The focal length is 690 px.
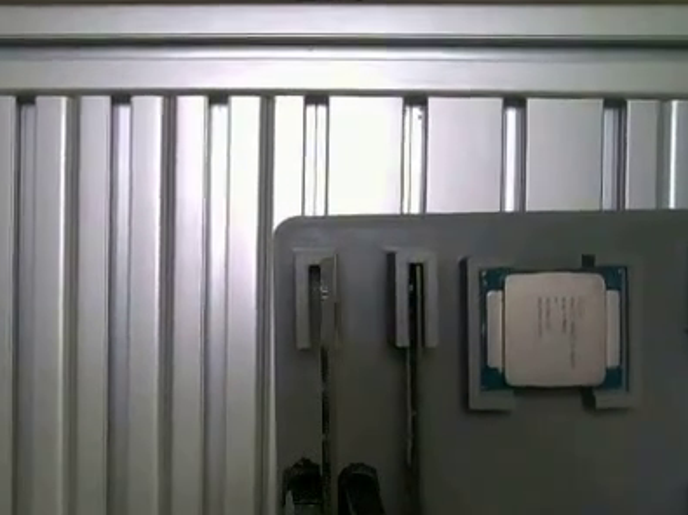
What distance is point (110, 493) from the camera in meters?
0.268

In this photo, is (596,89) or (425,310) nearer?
(425,310)

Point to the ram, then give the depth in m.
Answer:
(324, 397), 0.264 m

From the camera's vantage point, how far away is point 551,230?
0.907 ft

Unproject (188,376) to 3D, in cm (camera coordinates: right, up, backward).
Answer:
(-6.3, -4.9, -27.2)

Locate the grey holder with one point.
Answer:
(556, 474)

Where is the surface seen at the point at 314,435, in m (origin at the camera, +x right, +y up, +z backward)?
(-0.012, -0.070, -0.267)

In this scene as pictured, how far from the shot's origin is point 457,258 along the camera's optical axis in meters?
0.273

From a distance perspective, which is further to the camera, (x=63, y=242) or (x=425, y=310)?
(x=63, y=242)

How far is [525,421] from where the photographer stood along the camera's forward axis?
271 mm

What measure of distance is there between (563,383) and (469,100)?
0.382 ft

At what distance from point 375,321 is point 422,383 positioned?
31 millimetres

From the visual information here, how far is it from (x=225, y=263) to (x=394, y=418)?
0.299 feet

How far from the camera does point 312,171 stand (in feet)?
0.916

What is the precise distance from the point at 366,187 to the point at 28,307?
147mm

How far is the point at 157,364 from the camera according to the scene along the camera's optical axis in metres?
0.272

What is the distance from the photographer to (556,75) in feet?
0.937

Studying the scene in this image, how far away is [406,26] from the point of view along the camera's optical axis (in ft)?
0.919
